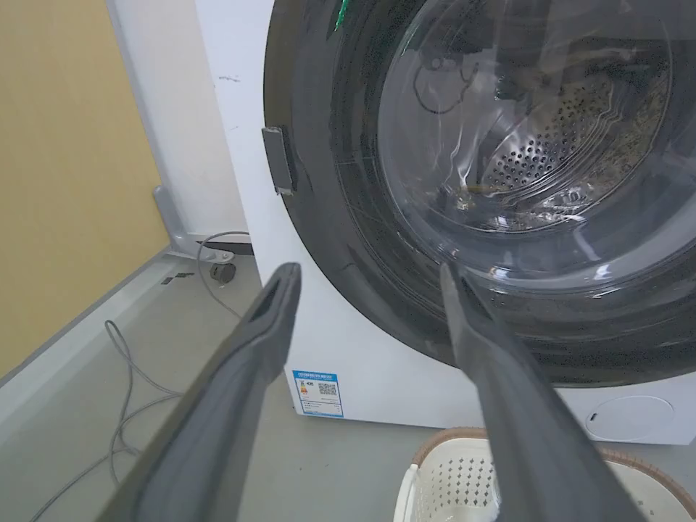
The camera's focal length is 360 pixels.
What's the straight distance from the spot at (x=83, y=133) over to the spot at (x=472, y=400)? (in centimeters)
It comes to 93 centimeters.
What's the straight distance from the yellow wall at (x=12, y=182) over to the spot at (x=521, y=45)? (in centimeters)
It comes to 85 centimeters.
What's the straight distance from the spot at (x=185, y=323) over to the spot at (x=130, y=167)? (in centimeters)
It comes to 41 centimeters.
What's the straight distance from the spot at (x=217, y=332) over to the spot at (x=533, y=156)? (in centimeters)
It comes to 75 centimeters.
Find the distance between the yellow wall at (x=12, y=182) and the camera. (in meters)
I'd estimate 0.67 meters.
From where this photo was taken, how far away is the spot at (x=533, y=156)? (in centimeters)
35 centimeters.
